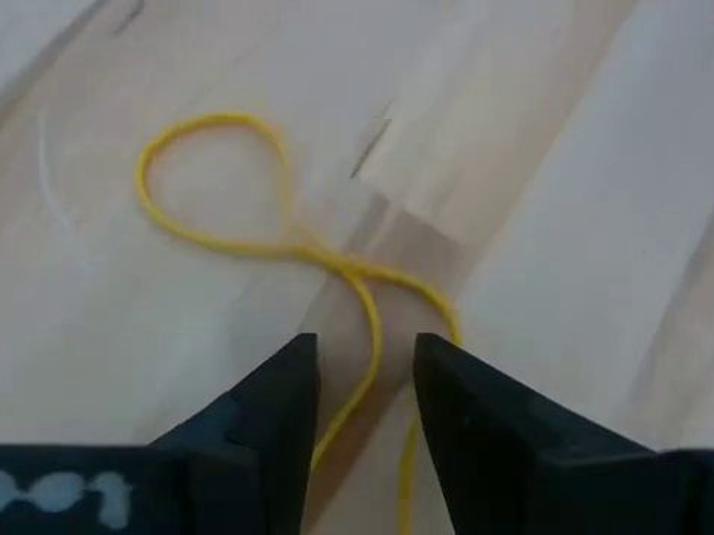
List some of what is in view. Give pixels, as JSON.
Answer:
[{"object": "thin yellow band", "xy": [338, 266]}]

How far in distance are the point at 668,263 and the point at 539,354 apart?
0.040 meters

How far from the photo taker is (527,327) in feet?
0.365

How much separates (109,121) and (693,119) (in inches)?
5.97

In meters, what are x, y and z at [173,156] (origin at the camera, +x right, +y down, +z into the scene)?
(-0.046, -0.028, 0.117)

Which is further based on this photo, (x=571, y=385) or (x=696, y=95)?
(x=696, y=95)

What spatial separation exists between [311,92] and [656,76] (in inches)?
3.67

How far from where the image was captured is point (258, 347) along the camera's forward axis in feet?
0.345

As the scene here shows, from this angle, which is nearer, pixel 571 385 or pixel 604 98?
pixel 571 385

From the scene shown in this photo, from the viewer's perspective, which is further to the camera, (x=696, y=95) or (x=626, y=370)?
(x=696, y=95)

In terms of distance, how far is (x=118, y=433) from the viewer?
0.098 metres

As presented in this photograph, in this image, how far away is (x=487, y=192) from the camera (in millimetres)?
121

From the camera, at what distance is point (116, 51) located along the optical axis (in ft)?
0.409

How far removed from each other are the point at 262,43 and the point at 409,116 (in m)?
0.045

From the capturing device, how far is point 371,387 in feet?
0.344

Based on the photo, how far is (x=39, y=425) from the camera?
9.7 cm

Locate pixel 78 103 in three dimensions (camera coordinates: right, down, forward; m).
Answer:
(-0.072, -0.042, 0.119)

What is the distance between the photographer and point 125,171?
4.52 inches
